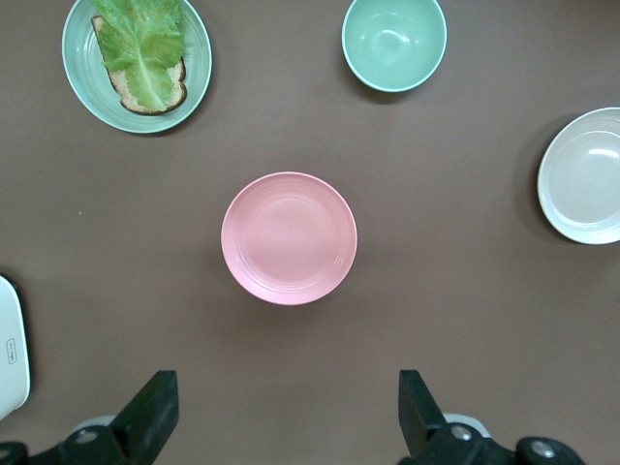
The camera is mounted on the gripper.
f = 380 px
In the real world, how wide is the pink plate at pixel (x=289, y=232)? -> 196mm.
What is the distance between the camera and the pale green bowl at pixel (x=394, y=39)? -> 506mm.
